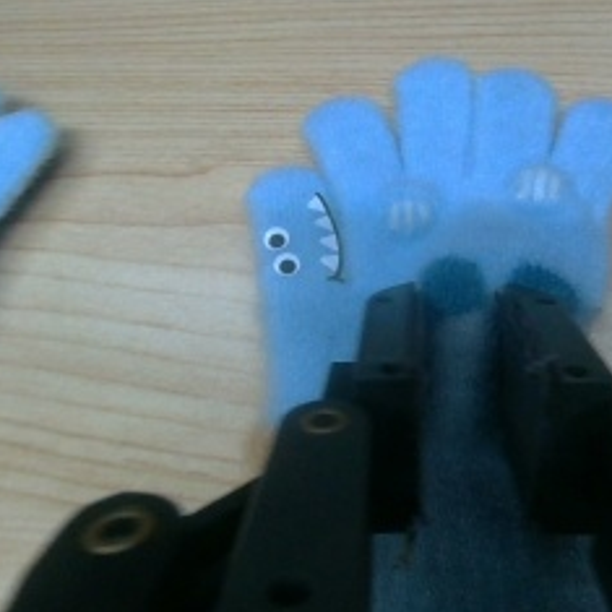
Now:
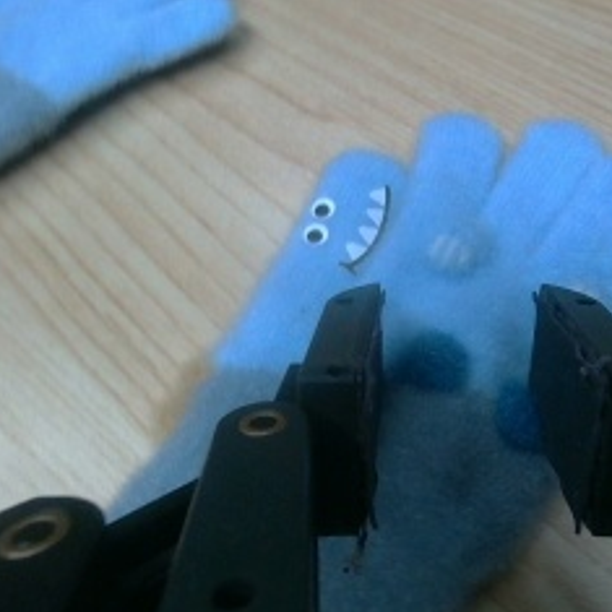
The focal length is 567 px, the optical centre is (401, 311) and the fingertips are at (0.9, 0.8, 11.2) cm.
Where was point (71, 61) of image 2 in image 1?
out of view
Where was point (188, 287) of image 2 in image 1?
[188, 388]
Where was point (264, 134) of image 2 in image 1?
[154, 215]
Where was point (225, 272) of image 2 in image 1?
[214, 354]
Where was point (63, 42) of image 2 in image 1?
out of view
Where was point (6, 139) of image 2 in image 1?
out of view
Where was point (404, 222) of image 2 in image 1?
[352, 215]
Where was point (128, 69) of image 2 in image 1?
out of view
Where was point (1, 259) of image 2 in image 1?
out of view
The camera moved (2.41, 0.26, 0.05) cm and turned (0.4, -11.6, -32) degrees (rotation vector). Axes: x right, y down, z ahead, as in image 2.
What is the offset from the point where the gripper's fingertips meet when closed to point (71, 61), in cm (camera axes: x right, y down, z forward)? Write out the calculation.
In image 1: out of view, so can't triangulate
Depth ≈ 14.1 cm
Right of the camera = (x - centre x) * depth / focal length = (71 - 401) * 14.1 / 567 = -8.2 cm
Down from the camera = (y - centre y) * depth / focal length = (61 - 311) * 14.1 / 567 = -6.2 cm
Offset = (right, down, depth) - fingertips = (-8.2, -6.2, 14.1) - (0.9, 0.8, 11.2) = (-9.1, -7.0, 2.9) cm
Between the fingers? no
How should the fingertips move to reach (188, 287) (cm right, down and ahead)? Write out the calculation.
In image 1: (188, 388)
Lens distortion: small
Corrected for the turn = (188, 388) rotated by (-0.4, 11.6, 32) degrees = (297, 300)
Disparity in x = 297 - 188 = 109 px
Pixels from centre = 297 - 401 = -104 px
Depth = (focal length * move right - pixels from centre * move ahead) / disparity = (567 * 2.41 - (-104) * 0.05) / 109 = (1366.47 - (-5.2)) / 109 = 1371.67 / 109 = 12.6 cm
Right of the camera = (x - centre x) * depth / focal length = (188 - 401) * 12.6 / 567 = -4.7 cm
Down from the camera = (y - centre y) * depth / focal length = (287 - 311) * 12.6 / 567 = -0.5 cm
Offset = (right, down, depth) - fingertips = (-4.7, -0.5, 12.6) - (0.9, 0.8, 11.2) = (-5.6, -1.3, 1.4) cm
Between the fingers? no
